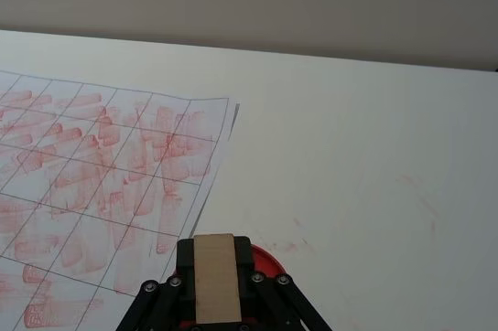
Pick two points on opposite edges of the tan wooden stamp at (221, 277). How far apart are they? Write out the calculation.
Actual size ≈ 1.7 cm
Edges: (195, 279), (237, 277)
Size in pixels = √((237 − 195)² + (279 − 277)²) = 42 px
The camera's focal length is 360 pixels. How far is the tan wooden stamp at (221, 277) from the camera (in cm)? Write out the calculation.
Depth = focal length × actual size / size in pixels = 360 × 1.7 / 42 = 14.6 cm
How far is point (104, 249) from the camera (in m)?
0.210
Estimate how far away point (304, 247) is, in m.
0.203
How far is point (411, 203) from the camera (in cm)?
21.4
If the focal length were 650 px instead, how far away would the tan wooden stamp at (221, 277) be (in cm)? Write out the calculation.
Depth = focal length × actual size / size in pixels = 650 × 1.7 / 42 = 26.3 cm
